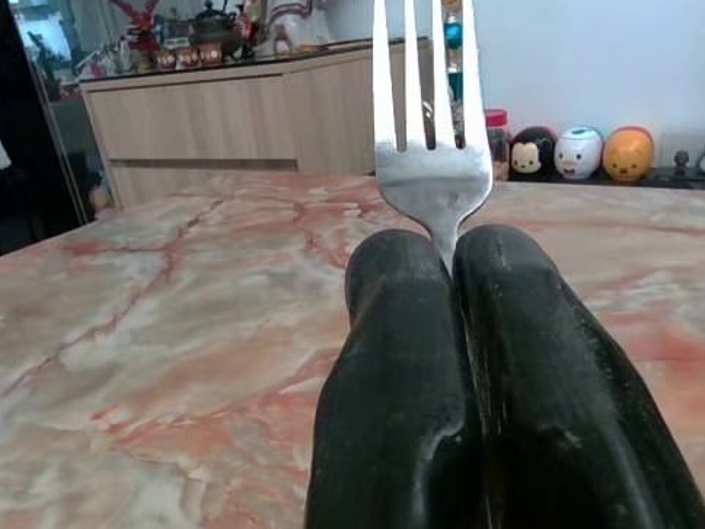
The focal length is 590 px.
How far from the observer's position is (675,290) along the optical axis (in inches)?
16.91

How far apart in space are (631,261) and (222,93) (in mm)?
828

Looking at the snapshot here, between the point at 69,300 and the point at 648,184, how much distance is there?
1037 millimetres

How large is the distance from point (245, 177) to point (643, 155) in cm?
79.8

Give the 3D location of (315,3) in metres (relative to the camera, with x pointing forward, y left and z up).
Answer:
(1.363, 0.084, 0.599)

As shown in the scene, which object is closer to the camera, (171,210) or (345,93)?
(171,210)

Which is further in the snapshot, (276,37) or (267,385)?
(276,37)

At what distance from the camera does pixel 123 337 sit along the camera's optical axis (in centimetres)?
47.3

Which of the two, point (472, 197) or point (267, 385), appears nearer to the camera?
point (472, 197)

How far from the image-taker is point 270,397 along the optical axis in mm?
369

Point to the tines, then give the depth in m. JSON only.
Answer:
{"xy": [440, 77], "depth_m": 0.127}

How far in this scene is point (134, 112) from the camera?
122.4cm

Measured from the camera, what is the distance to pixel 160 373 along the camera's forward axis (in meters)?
0.41

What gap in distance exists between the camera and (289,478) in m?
0.30

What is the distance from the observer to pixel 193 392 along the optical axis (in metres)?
0.38

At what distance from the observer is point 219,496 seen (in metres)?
0.29

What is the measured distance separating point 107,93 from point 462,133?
1279 mm

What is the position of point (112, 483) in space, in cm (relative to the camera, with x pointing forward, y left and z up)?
(31.3, 12.6, -11.5)
